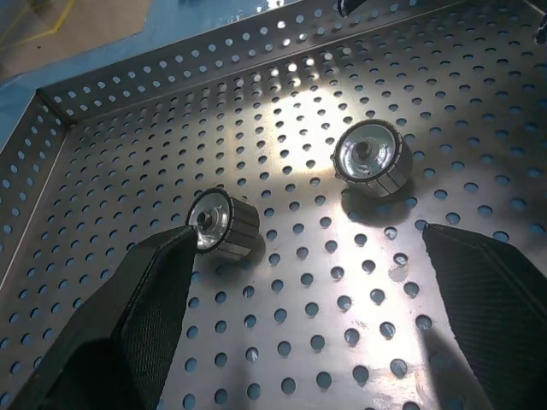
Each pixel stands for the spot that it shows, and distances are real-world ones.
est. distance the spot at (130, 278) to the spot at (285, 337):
9.6 centimeters
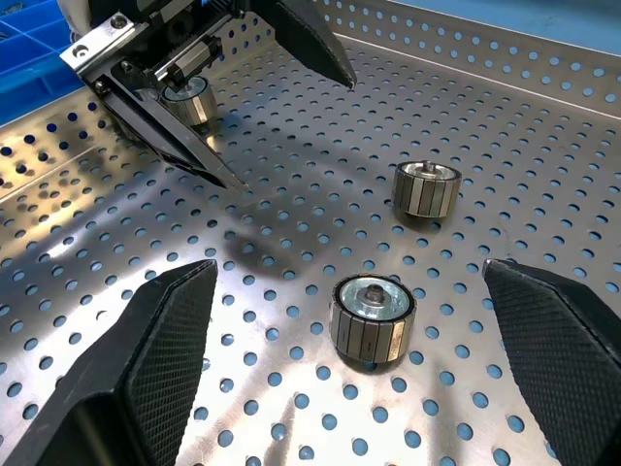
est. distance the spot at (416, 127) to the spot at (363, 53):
12.1 centimeters
